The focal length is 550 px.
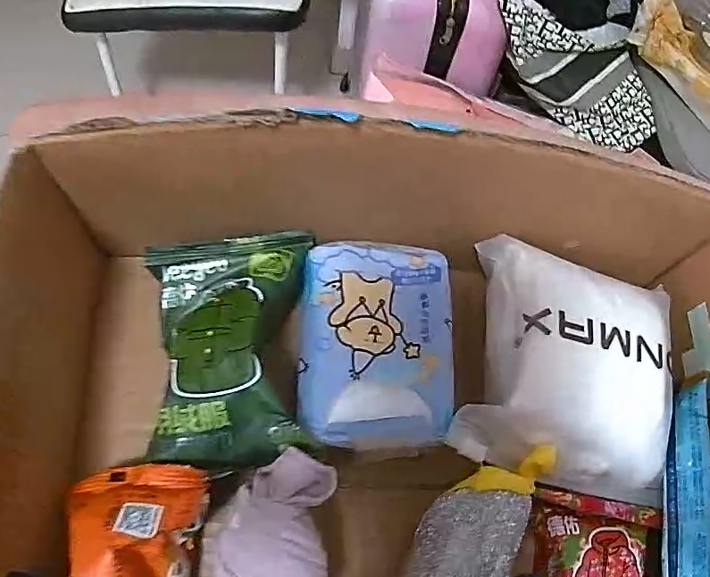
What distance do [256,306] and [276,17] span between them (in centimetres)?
75.3

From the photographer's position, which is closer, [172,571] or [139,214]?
[172,571]

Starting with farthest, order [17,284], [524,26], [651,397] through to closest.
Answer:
[524,26] > [651,397] > [17,284]

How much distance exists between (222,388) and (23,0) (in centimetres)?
189.2

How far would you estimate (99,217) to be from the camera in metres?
0.246

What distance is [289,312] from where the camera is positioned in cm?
25.8

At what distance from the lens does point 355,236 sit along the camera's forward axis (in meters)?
0.274

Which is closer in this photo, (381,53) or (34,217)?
(34,217)

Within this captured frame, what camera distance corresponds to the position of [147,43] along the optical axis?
52.47 inches

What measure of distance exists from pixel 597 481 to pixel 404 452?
96 millimetres

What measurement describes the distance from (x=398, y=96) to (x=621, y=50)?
460mm

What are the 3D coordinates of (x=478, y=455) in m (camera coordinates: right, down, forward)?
(0.055, 0.070, 0.227)

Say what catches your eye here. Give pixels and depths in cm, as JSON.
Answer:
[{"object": "green pack", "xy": [222, 343], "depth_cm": 22.3}, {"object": "white pillow bag", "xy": [580, 363], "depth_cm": 22.8}, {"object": "cardboard box", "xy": [33, 343], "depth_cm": 20.3}, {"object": "pink suitcase", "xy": [435, 14], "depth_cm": 79.1}, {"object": "long blue pouch", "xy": [692, 497], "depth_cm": 22.0}, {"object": "silver scrubber", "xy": [455, 575], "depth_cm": 20.2}]

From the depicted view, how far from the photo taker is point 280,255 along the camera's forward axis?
258 millimetres

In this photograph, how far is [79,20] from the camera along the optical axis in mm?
801

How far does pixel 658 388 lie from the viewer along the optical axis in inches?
9.06

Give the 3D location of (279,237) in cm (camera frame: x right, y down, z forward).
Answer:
(-3.6, -2.5, 26.6)

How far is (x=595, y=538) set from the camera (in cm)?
22.1
